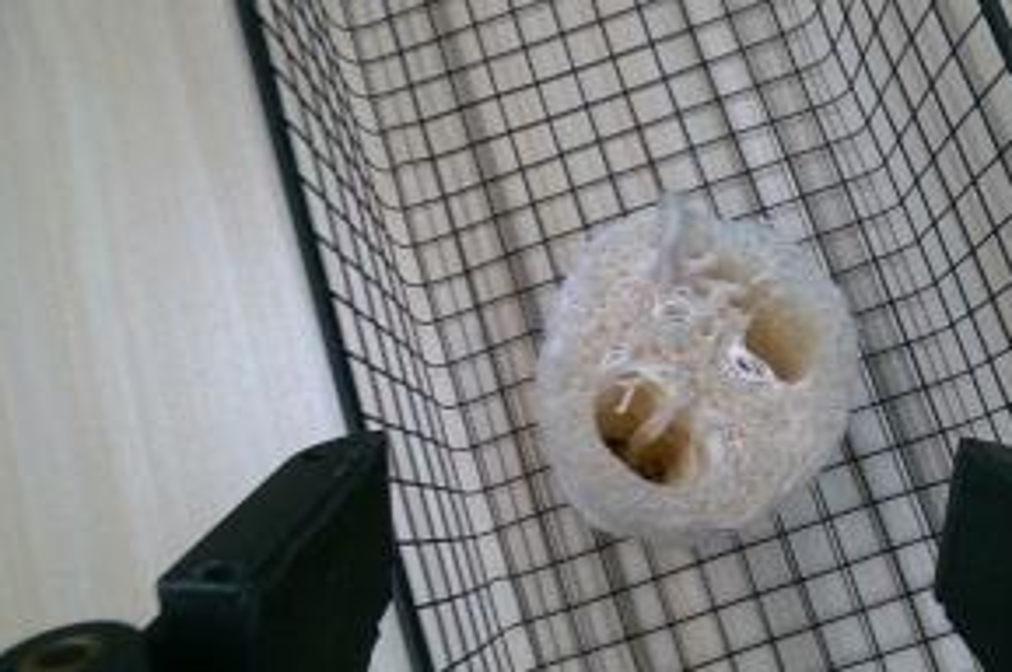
[request] camera to the pale loofah sponge distance pls
I need it in millimetres. No need to be exact.
[reply] 142 mm.
[request] I'm curious how wide the pale loofah sponge is. I need it in millimetres. No need to be exact.
[reply] 59 mm.
